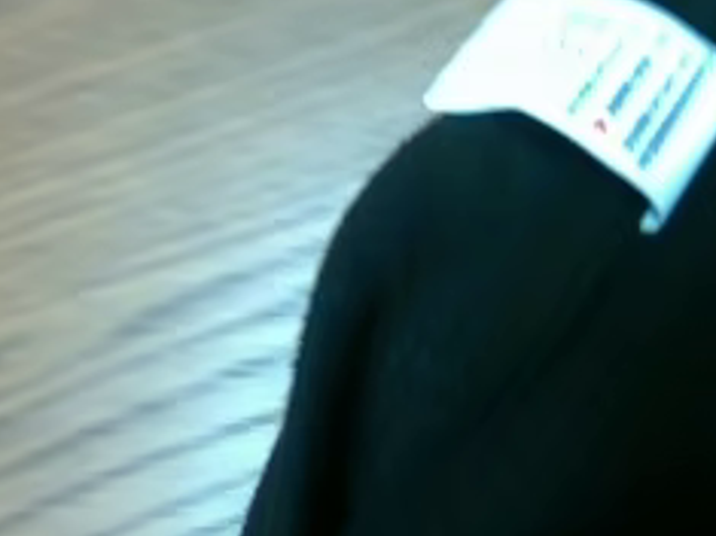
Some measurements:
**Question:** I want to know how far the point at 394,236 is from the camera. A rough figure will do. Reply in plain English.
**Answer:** Roughly 208 mm from the viewpoint.

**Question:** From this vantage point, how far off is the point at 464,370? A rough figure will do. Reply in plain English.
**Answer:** Maybe 206 mm.

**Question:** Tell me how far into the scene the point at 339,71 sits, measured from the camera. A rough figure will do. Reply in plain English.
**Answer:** Its depth is about 220 mm.

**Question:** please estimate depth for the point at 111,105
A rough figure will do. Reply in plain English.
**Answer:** Roughly 226 mm from the viewpoint.

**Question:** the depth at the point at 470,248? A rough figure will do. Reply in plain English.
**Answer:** Estimated at 207 mm.

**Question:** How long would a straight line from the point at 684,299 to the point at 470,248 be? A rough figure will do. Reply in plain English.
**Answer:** That's roughly 43 mm.

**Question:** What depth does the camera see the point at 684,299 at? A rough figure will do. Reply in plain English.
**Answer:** Roughly 204 mm from the viewpoint.

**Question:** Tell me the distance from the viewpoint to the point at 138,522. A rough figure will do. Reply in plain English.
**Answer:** That's 217 mm.

